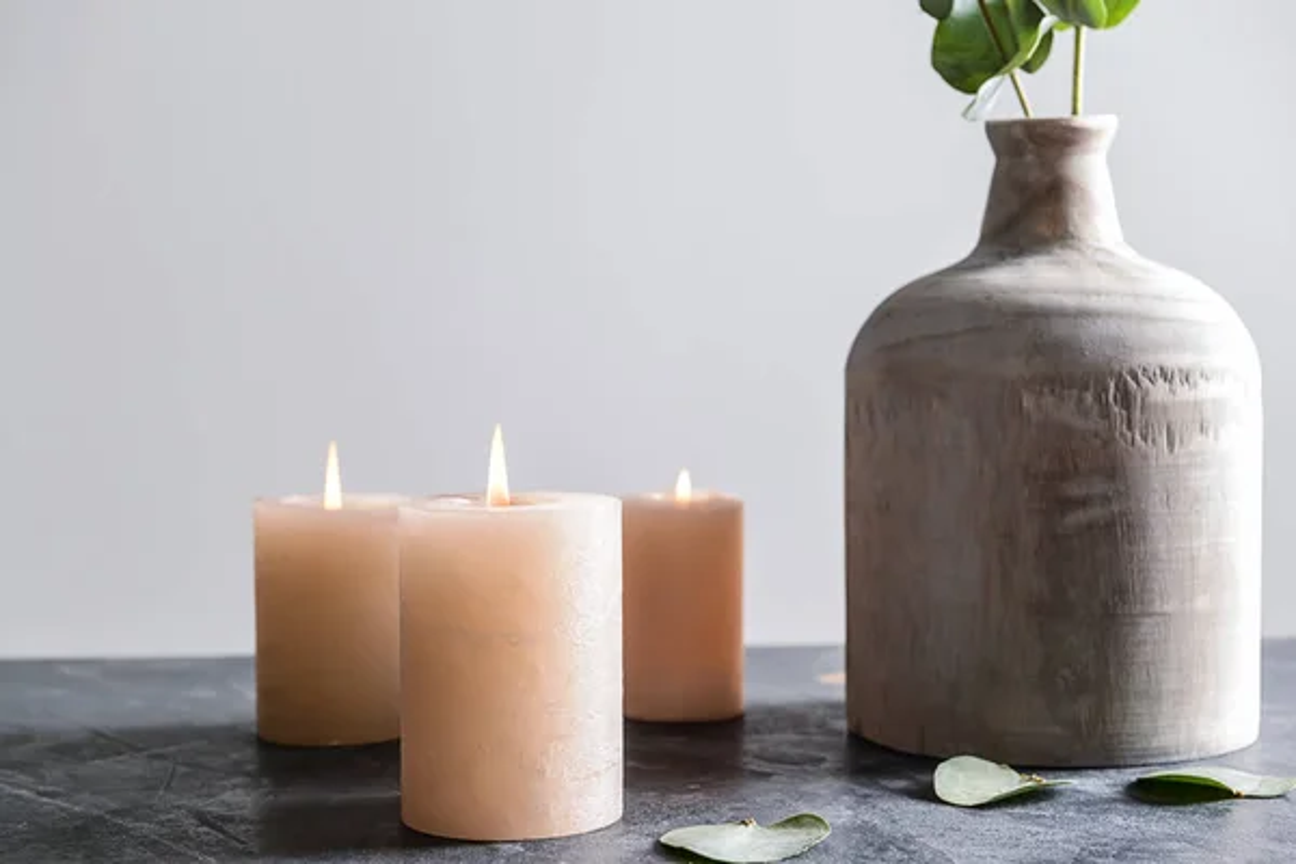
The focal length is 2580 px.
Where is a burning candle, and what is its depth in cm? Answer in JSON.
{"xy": [513, 662], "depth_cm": 81.4}
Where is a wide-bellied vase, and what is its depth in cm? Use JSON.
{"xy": [1055, 487], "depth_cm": 89.8}
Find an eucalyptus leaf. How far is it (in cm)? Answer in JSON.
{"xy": [983, 783], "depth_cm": 86.6}
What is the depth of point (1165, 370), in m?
0.900
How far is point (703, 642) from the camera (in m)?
0.992
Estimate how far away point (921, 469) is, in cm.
91.8
